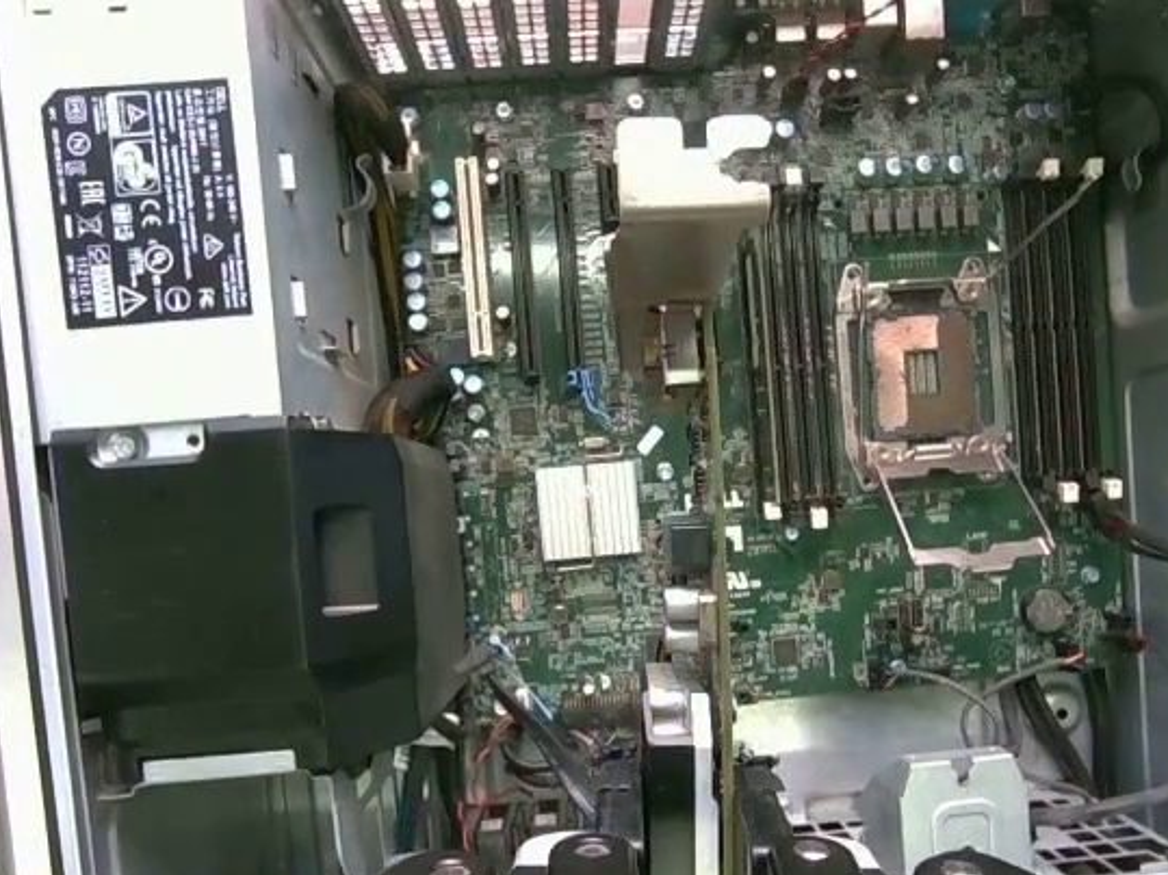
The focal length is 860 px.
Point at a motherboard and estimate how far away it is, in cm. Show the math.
Pixel: (909, 312)
Edges: (736, 47), (787, 695)
Apparent span = sqrt((787 - 736)^2 + (695 - 47)^2) = 650 px
True span: about 29.4 cm
Depth = focal length * true span / apparent span = 860 * 29.4 / 650 = 38.9 cm
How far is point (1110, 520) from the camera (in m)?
0.376
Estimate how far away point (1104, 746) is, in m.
0.411
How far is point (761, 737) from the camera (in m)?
0.403
